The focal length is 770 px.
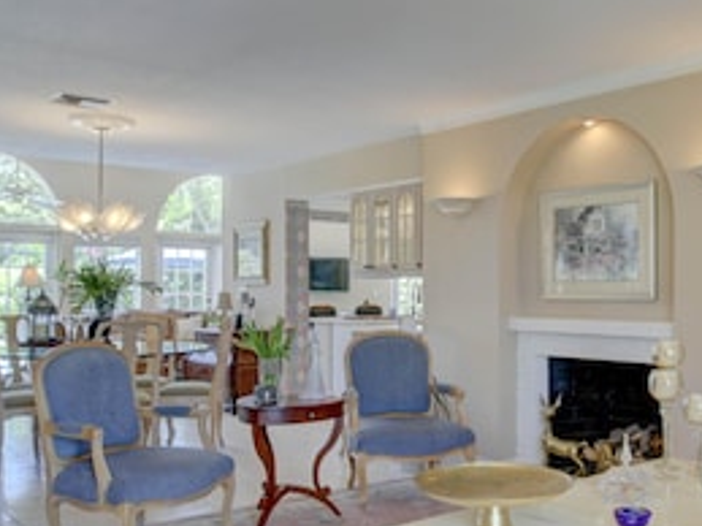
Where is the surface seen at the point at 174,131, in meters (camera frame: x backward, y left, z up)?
(-7.04, 1.45, 1.12)

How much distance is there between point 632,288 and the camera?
4.59 m

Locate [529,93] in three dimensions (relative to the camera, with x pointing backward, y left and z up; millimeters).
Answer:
(-5059, -1211, 1122)

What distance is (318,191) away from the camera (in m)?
8.02

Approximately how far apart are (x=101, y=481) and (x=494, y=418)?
2.73 m

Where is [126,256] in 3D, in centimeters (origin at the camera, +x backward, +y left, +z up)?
(-1020, 271, 6)

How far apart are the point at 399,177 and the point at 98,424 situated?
3681mm

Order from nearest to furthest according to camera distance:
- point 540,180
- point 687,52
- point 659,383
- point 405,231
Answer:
point 659,383, point 687,52, point 540,180, point 405,231

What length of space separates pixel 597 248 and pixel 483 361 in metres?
1.17

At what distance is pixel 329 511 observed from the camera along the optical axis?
4381mm

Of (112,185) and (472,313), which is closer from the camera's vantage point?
(472,313)

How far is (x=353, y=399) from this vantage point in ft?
14.7

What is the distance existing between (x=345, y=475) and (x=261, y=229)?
4.27 m

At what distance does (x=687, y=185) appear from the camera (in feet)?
13.6

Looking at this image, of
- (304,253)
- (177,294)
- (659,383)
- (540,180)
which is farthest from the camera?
(177,294)

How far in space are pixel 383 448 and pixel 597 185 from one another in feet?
7.28

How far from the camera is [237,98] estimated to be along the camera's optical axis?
5.70m

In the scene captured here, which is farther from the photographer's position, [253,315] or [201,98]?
[253,315]

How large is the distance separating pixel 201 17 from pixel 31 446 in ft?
13.2

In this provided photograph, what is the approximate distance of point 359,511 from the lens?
14.3 ft

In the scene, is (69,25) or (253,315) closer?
(69,25)

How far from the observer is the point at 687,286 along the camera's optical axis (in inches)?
162

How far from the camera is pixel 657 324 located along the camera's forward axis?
4.40 m
